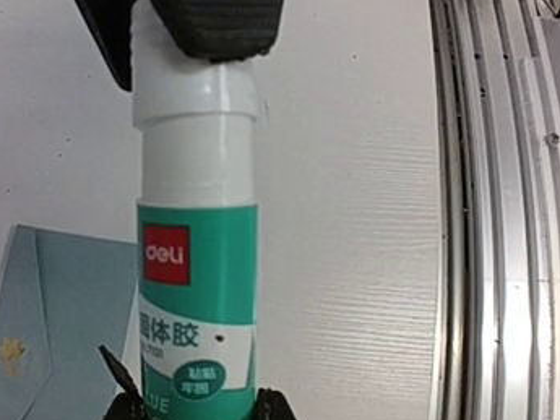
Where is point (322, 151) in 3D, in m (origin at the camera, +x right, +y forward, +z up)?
(0.034, 0.449, 0.047)

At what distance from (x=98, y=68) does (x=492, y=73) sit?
1.178ft

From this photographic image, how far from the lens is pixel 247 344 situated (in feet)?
0.283

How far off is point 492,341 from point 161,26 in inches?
15.03

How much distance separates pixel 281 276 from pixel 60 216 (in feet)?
0.599

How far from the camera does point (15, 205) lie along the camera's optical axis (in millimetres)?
425

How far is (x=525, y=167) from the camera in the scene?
17.18 inches

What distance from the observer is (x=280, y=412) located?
89mm

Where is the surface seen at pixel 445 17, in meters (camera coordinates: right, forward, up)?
(0.165, 0.499, 0.181)

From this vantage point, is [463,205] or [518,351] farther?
[463,205]

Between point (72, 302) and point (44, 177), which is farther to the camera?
point (44, 177)

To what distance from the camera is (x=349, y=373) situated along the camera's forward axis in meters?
0.391

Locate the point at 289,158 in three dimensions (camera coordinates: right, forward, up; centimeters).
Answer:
(0.8, 44.6, 4.2)

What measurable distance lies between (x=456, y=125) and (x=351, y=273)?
0.526 ft

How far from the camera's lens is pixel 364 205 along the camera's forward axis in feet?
1.426

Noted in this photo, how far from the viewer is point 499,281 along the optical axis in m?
0.410

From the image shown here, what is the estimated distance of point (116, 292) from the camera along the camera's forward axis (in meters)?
0.404

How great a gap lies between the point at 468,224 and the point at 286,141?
6.47 inches

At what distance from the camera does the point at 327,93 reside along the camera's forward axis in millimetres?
467

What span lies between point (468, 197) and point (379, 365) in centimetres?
15.5

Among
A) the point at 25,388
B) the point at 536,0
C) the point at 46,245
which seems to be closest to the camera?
the point at 25,388

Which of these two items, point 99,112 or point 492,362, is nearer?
point 492,362

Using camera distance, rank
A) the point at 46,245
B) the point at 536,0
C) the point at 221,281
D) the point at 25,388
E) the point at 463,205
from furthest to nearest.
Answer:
the point at 536,0, the point at 463,205, the point at 46,245, the point at 25,388, the point at 221,281
